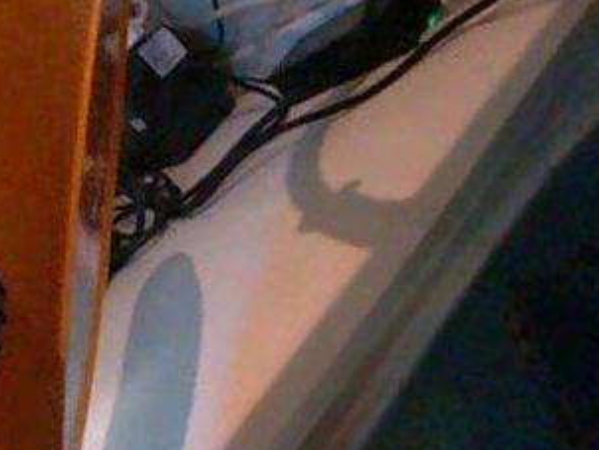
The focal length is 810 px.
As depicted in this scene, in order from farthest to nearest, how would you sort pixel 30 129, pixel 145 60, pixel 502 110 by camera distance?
pixel 145 60 → pixel 502 110 → pixel 30 129

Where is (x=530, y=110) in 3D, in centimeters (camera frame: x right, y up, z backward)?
(10.3, 5.2, -36.6)

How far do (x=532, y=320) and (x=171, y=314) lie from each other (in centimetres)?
39.5

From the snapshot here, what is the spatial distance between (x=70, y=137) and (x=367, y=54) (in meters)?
0.448

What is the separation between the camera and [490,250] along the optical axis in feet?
1.054

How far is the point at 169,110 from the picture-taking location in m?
0.716

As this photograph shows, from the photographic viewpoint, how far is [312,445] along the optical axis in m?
0.293

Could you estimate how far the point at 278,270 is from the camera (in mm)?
419

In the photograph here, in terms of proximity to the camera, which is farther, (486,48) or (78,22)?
(486,48)

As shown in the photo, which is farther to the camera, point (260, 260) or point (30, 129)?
point (260, 260)

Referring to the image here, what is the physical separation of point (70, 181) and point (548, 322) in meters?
0.069

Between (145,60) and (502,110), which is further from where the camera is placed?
(145,60)

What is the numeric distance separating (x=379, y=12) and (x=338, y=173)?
128 mm

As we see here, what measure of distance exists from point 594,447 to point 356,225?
0.315m

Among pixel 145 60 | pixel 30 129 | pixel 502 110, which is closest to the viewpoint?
pixel 30 129

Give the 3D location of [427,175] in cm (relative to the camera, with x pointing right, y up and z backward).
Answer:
(6.1, 2.4, -39.1)

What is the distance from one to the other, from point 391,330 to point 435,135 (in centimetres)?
13.7

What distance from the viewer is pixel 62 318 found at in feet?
0.391

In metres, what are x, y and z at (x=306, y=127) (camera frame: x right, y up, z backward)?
(0.004, 0.070, -0.565)

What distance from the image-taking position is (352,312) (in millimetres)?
342

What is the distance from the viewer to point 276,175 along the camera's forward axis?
0.536 m

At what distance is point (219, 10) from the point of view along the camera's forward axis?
2.295 feet

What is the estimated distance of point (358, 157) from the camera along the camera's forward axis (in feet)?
1.517
